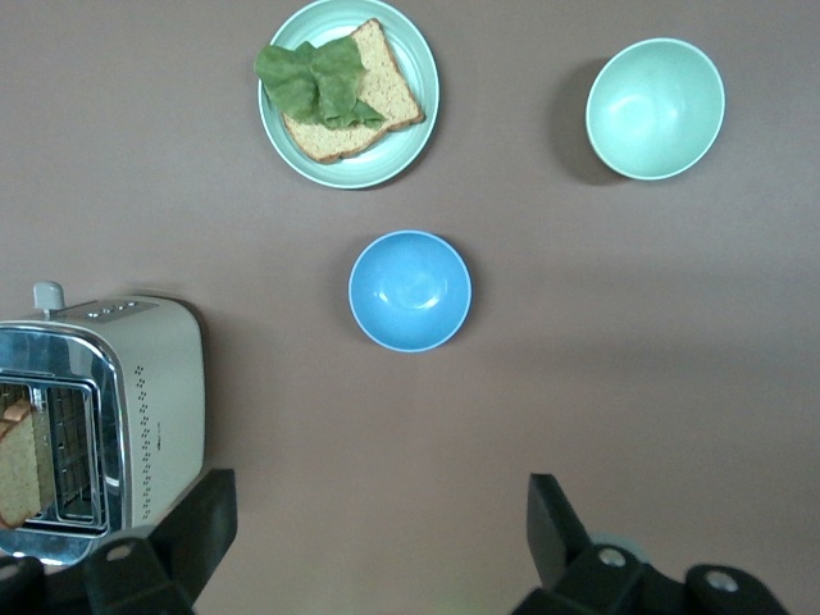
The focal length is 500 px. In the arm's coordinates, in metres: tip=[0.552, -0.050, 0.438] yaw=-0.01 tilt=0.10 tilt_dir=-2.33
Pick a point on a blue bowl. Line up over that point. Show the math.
Blue bowl: pixel (410, 290)
Where the gripper would land: (429, 307)
Gap right in the image ≈ -0.022 m
Gap up in the image ≈ 0.021 m
Image right, in the arm's axes = (cos(yaw), sin(yaw)) = (cos(-0.01), sin(-0.01)) = (1.000, -0.010)
Image up, in the arm's axes = (-sin(yaw), cos(yaw)) = (0.010, 1.000)
Move = gap right × image right + gap up × image up = -0.022 × (1.000, -0.010) + 0.021 × (0.010, 1.000) = (-0.022, 0.021) m
New position = tip + move = (0.552, -0.050) + (-0.022, 0.021) = (0.530, -0.029) m
Length of the move = √((-0.022)² + 0.021²) = 0.030 m
Lined up before the move (within 0.02 m)? 0.030 ≥ 0.02, so no
